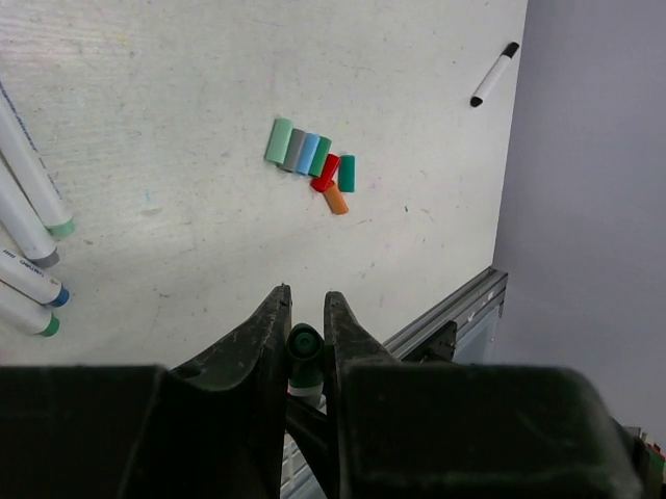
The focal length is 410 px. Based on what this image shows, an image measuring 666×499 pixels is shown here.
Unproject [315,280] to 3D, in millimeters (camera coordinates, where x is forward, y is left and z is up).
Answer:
(357, 8, -23)

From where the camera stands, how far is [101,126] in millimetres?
205

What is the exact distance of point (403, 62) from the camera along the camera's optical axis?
14.65 inches

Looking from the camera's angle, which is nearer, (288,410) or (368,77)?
(288,410)

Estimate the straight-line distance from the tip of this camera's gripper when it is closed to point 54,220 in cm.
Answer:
13.2

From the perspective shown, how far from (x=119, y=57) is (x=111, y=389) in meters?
0.219

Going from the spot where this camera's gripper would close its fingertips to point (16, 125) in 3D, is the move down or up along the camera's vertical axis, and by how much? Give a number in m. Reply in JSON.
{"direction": "up", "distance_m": 0.071}

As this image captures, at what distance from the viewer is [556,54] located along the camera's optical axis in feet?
1.869

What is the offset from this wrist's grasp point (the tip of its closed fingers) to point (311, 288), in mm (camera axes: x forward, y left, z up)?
(206, 6, -14)

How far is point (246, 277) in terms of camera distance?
0.298 m

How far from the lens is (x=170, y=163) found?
0.236 m

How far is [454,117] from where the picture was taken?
1.533 ft

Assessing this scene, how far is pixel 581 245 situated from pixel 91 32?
682 millimetres

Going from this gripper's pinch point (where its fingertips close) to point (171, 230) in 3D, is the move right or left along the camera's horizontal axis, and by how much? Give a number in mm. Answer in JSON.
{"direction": "left", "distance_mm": 88}

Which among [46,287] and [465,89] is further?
[465,89]

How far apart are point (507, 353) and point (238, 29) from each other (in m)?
0.748

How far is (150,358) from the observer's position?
25.7cm

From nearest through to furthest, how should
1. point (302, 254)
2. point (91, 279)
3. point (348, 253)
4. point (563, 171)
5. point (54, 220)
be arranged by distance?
point (54, 220)
point (91, 279)
point (302, 254)
point (348, 253)
point (563, 171)

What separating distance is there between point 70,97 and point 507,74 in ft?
1.754

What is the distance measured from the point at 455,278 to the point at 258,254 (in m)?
0.365

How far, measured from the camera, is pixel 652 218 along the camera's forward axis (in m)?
0.559

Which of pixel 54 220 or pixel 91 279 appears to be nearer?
pixel 54 220

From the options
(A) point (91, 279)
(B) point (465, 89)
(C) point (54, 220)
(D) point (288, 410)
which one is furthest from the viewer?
(B) point (465, 89)

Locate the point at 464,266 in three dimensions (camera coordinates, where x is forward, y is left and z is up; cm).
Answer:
(59.5, -20.3, -1.9)

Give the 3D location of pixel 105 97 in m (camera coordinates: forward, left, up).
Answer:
(0.203, 0.110, 0.078)

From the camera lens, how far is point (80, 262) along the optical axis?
21.3cm

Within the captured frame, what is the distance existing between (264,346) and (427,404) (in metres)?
0.063
